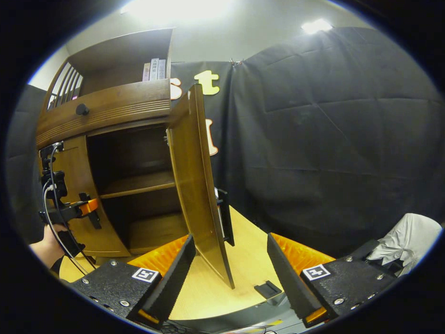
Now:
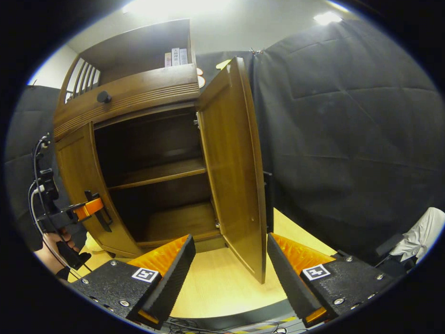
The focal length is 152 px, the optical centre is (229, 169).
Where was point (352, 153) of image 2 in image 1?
[321, 165]
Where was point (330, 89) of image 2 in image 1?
[303, 103]
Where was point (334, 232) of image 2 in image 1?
[307, 240]
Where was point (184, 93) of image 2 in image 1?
[156, 109]
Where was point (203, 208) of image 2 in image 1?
[175, 219]
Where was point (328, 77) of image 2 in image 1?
[301, 90]
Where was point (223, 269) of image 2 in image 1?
[196, 276]
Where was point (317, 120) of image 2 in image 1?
[287, 133]
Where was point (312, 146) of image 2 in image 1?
[282, 158]
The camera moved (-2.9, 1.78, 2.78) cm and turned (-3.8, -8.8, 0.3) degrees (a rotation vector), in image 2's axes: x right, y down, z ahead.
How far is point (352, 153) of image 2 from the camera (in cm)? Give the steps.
Same point in image 1: (321, 165)
Lens distortion: too large to triangulate
Estimated depth: about 51.2 cm
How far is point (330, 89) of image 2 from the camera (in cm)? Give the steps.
Same point in image 1: (303, 103)
Lens distortion: too large to triangulate
Estimated depth: about 50.9 cm
